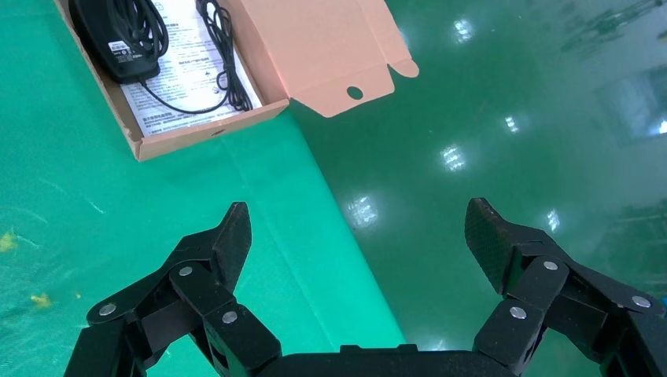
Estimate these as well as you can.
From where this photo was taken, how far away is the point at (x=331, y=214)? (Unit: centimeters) 47.6 centimeters.
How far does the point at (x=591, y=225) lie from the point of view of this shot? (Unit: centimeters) 85.6 centimeters.
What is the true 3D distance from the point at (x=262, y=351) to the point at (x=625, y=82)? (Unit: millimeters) 1451 millimeters.
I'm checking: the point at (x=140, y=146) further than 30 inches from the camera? No.
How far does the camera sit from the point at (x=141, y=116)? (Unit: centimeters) 37.1 centimeters.
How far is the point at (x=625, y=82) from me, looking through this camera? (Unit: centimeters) 109.7 centimeters.
